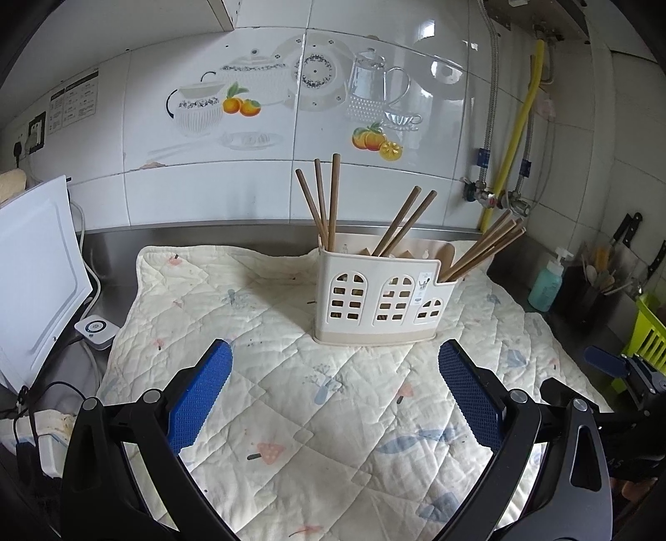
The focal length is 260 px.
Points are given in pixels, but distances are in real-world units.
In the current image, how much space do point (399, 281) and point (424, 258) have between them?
86mm

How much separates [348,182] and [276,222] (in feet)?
0.489

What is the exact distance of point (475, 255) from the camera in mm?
299

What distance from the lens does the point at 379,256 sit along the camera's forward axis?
0.294 meters

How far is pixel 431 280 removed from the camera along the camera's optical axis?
1.034 ft

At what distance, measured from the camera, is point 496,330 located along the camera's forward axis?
1.302ft

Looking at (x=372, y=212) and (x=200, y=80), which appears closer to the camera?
(x=200, y=80)

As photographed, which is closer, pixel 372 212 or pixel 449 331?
pixel 449 331

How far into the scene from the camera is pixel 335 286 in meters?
0.308

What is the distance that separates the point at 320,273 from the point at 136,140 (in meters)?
0.412

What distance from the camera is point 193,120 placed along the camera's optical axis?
329 millimetres

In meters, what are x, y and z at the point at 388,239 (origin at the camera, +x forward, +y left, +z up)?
(0.290, -0.061, 0.034)

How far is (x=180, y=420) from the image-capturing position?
0.198 feet

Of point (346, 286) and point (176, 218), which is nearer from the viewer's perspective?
point (346, 286)

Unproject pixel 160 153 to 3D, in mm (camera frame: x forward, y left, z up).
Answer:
(339, 308, 202)

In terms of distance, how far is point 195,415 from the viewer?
0.071 m

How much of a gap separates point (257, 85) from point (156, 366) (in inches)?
17.57

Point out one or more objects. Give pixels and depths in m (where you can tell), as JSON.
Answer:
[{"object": "quilted mat", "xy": [291, 375], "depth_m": 0.295}, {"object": "cream utensil holder", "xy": [376, 299], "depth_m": 0.318}, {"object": "white board", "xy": [33, 266]}]
